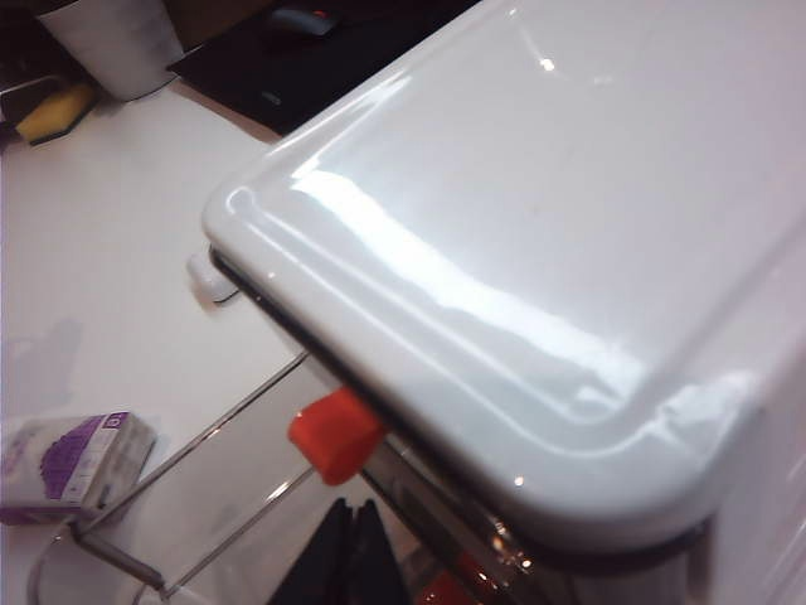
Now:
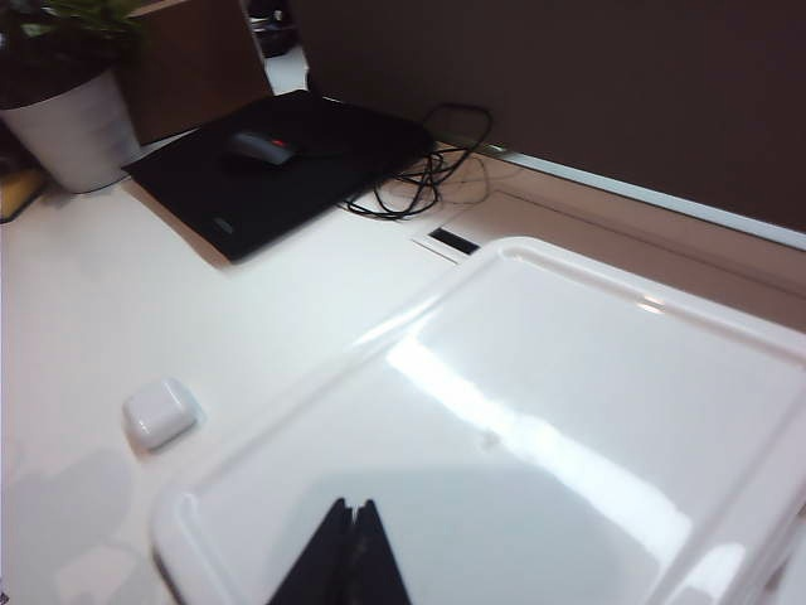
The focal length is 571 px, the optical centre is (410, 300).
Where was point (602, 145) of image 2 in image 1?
out of view
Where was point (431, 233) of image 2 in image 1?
hidden
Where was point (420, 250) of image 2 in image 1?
hidden
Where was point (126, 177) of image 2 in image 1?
[173, 79]
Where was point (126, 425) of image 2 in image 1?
[190, 280]
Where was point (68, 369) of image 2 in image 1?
[132, 247]
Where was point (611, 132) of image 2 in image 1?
out of view
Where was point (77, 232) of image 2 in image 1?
[130, 133]
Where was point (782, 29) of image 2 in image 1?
out of view
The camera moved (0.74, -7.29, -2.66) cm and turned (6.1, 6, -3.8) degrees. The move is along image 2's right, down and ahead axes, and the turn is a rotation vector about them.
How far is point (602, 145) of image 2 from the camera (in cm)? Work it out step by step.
In image 1: out of view, so can't triangulate
Depth ≈ 50.2 cm
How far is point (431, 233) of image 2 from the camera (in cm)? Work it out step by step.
In image 1: hidden, so can't triangulate
Depth ≈ 55.2 cm
